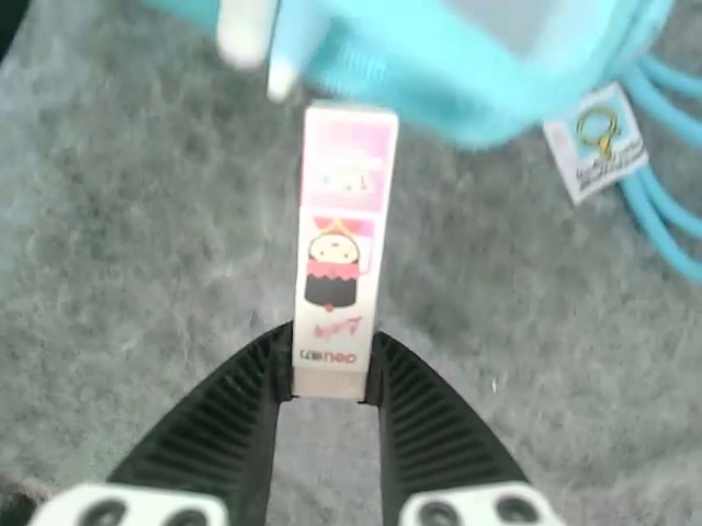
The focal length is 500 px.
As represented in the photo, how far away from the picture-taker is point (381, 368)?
0.118 meters

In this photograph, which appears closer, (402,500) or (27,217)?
(402,500)

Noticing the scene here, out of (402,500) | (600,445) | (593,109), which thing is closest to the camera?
(402,500)

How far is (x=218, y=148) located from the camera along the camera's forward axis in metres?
0.175

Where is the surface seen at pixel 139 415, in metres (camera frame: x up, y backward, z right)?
(-0.070, -0.220, -0.090)

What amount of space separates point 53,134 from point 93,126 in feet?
0.049

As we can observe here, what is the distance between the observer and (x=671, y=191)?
0.589 feet

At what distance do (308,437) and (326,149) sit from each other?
16.1 centimetres

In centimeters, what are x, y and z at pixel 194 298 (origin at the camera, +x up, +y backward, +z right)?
(-1.6, -19.8, -6.0)

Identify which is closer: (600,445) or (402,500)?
(402,500)

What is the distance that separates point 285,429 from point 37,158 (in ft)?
0.477

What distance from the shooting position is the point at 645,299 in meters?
0.196

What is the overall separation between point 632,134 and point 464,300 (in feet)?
0.270

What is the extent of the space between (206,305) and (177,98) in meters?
0.079

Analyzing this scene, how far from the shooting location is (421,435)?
0.095m

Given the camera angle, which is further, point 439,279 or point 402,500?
point 439,279

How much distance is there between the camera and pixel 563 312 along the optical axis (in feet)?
0.652

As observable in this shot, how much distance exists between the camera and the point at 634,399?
214 mm

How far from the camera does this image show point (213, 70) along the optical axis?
0.543 feet

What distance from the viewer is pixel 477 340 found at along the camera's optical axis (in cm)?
20.4

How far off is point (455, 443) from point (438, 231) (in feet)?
0.345

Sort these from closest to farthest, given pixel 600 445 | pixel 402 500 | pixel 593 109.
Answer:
1. pixel 402 500
2. pixel 593 109
3. pixel 600 445

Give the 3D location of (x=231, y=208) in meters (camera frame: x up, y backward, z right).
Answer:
(0.018, -0.184, -0.042)
